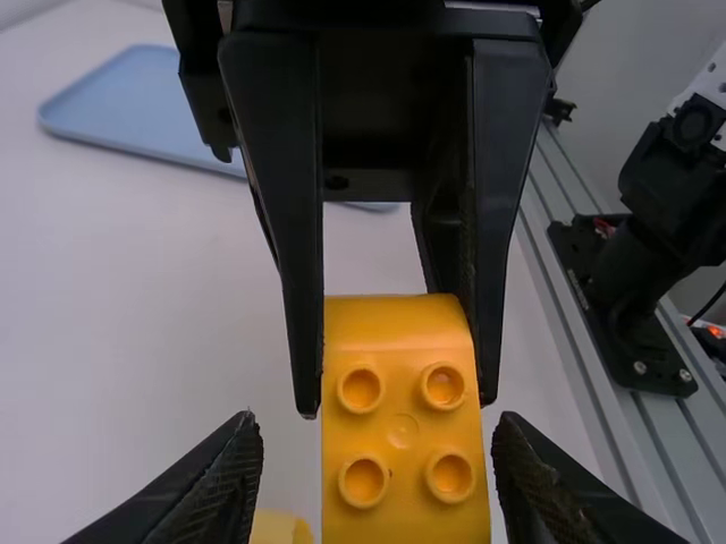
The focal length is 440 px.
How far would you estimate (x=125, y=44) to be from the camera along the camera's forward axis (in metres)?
0.615

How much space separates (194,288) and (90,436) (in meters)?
0.126

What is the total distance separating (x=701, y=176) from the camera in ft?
0.951

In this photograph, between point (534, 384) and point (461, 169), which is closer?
point (461, 169)

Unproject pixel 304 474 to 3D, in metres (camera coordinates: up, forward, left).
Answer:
(-0.118, 0.263, 0.041)

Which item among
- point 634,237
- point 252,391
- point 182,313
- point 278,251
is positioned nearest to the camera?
point 278,251

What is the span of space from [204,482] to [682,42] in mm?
918

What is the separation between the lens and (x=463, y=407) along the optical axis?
0.277 feet

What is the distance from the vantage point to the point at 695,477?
31.5 centimetres

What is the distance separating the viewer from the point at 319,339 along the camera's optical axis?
0.285ft

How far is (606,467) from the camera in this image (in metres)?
0.320

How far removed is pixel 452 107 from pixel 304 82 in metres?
0.035

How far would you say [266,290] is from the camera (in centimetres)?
35.9

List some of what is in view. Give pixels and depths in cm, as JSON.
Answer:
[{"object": "yellow-orange block", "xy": [402, 425], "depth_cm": 8.3}]

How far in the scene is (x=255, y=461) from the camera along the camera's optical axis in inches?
3.60

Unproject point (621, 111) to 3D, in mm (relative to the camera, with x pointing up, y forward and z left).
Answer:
(290, 772, -437)

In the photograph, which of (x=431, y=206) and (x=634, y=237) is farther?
(x=634, y=237)

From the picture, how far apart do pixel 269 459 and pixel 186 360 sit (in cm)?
8.8
